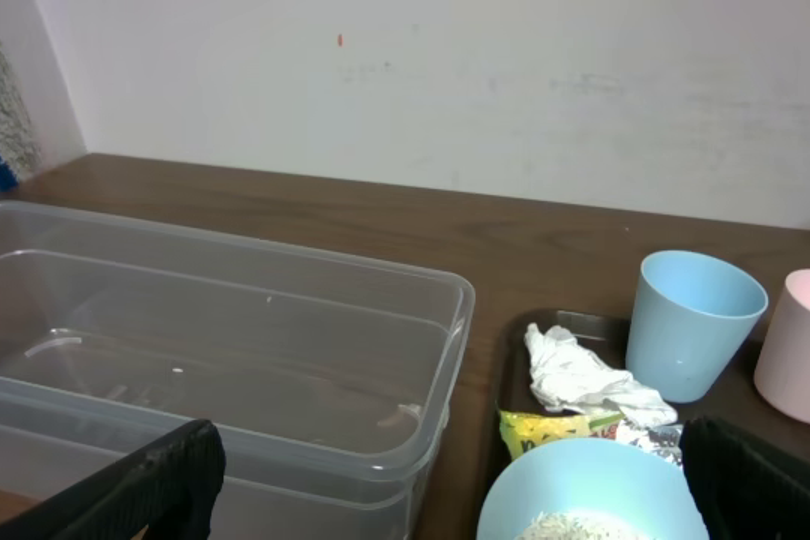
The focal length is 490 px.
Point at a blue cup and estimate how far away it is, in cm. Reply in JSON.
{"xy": [707, 335], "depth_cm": 28.4}
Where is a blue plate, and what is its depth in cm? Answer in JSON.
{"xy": [593, 474], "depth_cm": 23.7}
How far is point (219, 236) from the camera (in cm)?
28.5
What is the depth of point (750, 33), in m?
0.493
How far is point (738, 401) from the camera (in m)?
0.338
